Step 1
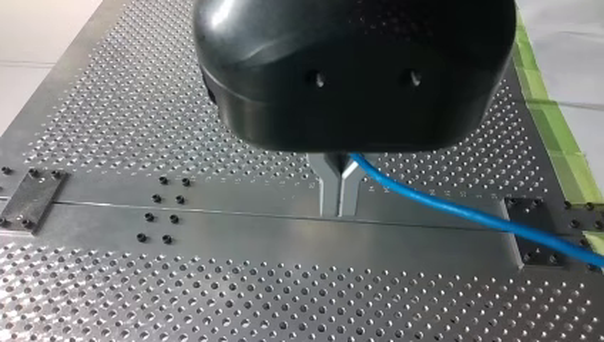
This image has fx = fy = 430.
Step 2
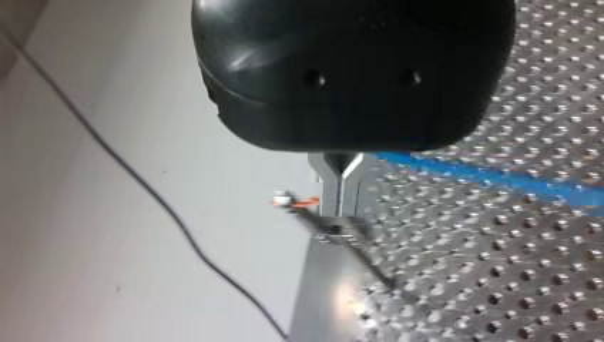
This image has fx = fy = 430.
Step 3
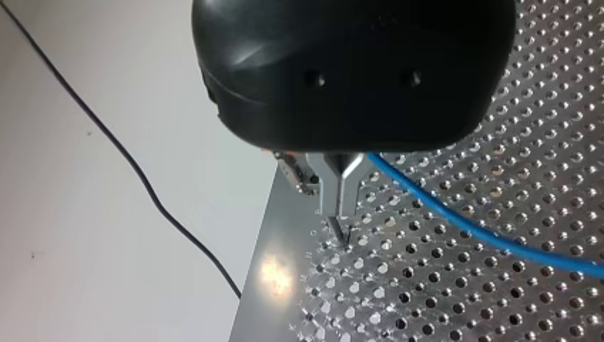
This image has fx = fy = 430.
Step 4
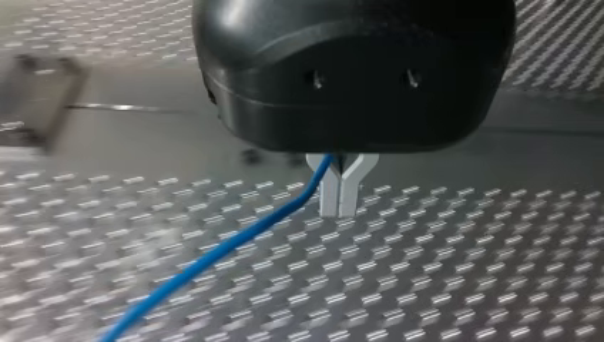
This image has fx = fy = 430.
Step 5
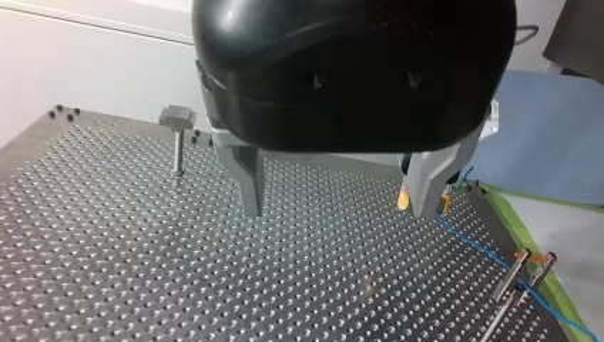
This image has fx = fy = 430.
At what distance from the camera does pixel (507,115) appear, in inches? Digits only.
43.1

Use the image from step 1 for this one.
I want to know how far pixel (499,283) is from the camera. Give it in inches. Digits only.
19.2

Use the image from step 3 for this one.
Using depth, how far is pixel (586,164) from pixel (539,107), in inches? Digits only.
2.5

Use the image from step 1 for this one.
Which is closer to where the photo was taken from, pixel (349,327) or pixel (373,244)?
pixel (349,327)

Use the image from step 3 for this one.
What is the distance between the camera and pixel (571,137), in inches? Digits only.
14.3

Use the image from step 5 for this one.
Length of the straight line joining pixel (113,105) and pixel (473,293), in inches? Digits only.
43.2

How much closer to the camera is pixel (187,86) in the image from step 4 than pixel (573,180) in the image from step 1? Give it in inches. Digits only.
10.0

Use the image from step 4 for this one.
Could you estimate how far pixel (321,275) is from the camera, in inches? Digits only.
9.5

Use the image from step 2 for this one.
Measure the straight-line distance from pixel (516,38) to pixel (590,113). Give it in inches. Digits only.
3.8

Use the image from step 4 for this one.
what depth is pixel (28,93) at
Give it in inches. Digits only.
11.9

